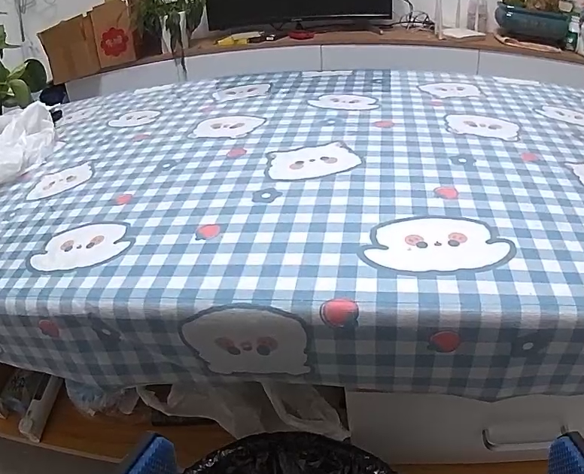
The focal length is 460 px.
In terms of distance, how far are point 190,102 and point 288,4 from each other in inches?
45.64

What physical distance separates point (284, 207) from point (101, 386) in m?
0.25

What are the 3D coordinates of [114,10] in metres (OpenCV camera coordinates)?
(-0.735, -0.921, 1.611)

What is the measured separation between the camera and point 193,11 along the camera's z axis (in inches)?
66.90

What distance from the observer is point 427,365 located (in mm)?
335

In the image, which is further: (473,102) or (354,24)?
(354,24)

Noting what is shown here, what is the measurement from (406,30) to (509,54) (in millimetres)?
404

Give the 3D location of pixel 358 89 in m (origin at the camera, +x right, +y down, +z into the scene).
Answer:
(0.099, -0.239, 0.713)

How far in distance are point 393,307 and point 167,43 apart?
1.73 metres

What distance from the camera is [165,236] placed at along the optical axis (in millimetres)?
423

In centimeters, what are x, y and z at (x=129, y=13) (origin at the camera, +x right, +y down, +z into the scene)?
(-66.6, -89.7, 162.2)

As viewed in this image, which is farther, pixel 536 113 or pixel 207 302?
pixel 536 113

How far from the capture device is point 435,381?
0.35 meters

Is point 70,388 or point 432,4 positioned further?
point 432,4

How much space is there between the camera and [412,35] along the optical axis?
158.3cm

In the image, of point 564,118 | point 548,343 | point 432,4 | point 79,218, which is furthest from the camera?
point 432,4

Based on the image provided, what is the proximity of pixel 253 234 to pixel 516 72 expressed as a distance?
4.997ft

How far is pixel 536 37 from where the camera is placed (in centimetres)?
149.4

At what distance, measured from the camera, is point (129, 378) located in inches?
16.00

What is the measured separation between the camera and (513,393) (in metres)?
0.34

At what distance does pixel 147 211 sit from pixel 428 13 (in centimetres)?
161.8

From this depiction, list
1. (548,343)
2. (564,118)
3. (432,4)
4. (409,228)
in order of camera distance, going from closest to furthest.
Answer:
(548,343) → (409,228) → (564,118) → (432,4)

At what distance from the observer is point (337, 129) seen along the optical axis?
0.58 meters
